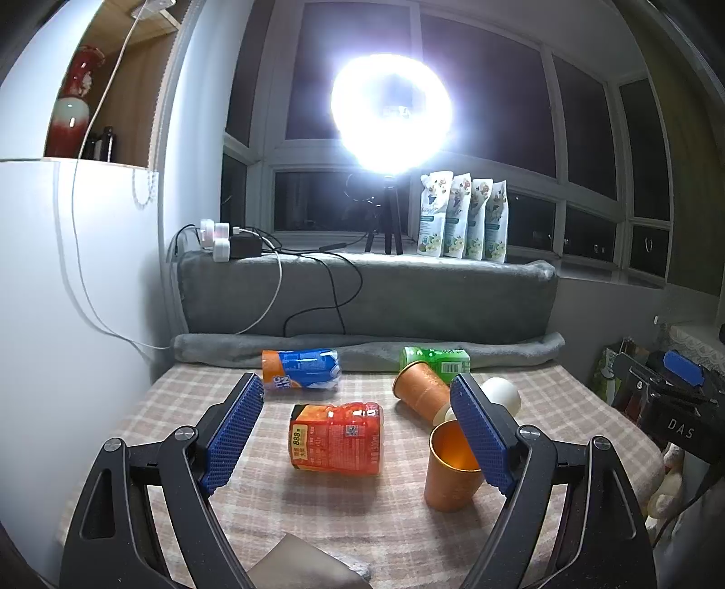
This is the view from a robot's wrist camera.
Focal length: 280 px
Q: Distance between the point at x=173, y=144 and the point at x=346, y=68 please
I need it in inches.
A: 16 inches.
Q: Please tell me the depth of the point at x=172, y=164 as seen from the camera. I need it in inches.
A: 18 inches.
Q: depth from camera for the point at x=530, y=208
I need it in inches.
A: 49 inches.
